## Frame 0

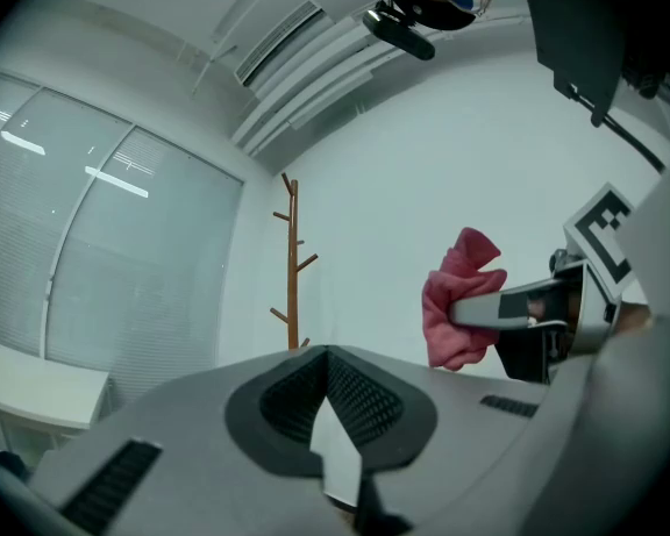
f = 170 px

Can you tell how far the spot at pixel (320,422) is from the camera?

0.641 meters.

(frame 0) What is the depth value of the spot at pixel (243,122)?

0.990 meters.

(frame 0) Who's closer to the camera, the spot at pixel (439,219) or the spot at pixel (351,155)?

The spot at pixel (439,219).

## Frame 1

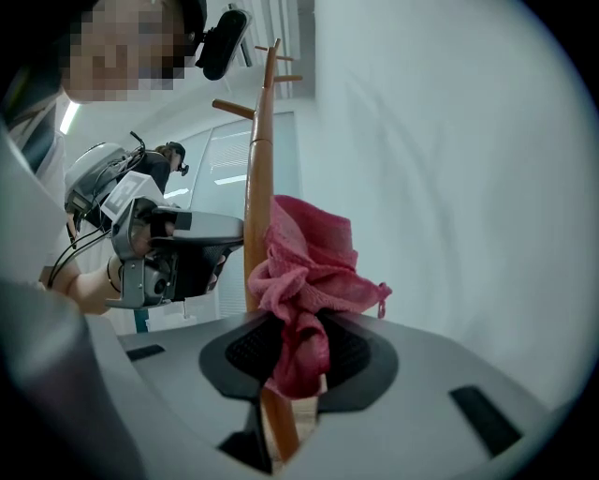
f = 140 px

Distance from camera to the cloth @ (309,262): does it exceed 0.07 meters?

Yep.

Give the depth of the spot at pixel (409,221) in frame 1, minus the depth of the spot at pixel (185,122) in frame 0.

-0.354 meters.

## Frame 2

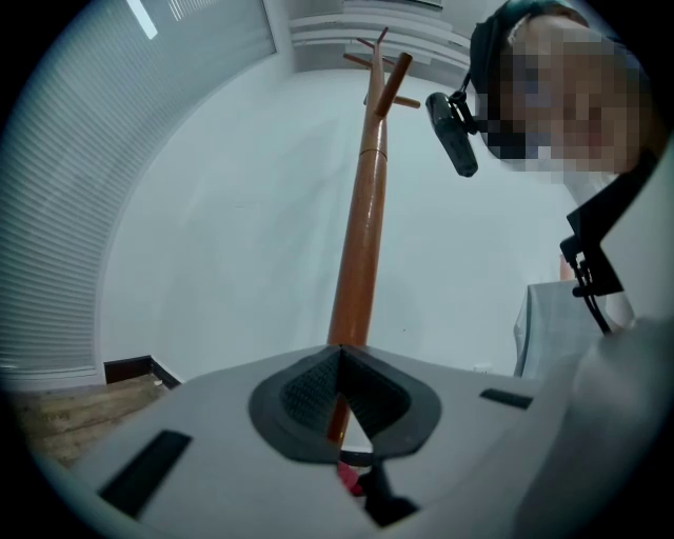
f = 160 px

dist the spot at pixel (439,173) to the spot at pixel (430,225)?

0.279 meters.

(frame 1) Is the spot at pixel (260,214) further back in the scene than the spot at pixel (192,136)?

Nope.

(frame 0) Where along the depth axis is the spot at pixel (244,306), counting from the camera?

1.003 meters.

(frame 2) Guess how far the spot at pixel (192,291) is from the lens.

0.414 meters.

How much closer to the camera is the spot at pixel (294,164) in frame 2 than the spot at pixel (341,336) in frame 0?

0.186 meters.

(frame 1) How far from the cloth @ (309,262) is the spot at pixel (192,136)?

2.038 meters.

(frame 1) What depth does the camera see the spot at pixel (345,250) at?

0.105 meters.

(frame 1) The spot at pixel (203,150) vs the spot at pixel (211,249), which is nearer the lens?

The spot at pixel (211,249).

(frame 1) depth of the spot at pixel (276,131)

1.135 meters.

